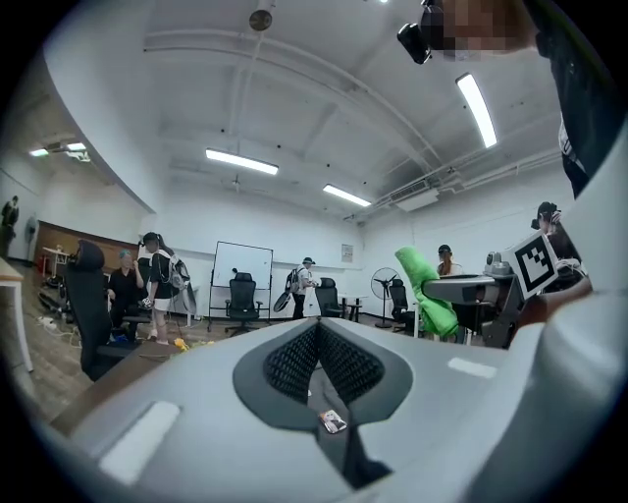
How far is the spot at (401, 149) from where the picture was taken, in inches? 83.9in
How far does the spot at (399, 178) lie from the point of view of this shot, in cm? 299.5cm
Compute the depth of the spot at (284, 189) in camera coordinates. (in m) 3.411m
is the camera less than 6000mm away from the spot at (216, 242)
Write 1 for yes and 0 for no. 1
